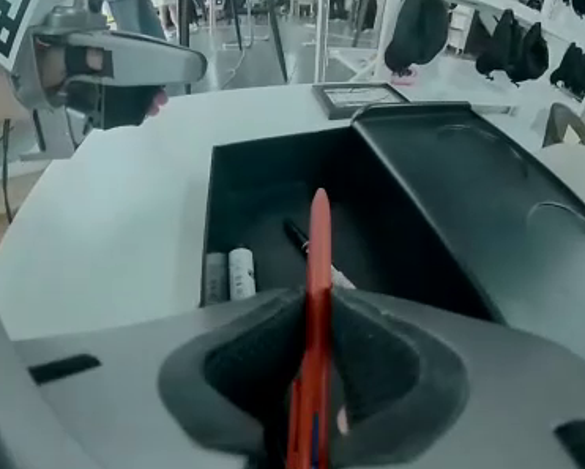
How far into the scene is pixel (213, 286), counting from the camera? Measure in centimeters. 15.2 cm
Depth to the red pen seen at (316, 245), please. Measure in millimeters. 126 mm
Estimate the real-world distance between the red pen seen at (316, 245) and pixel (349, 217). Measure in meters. 0.089 m
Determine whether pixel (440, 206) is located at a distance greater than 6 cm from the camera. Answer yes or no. Yes
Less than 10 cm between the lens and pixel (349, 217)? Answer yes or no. No
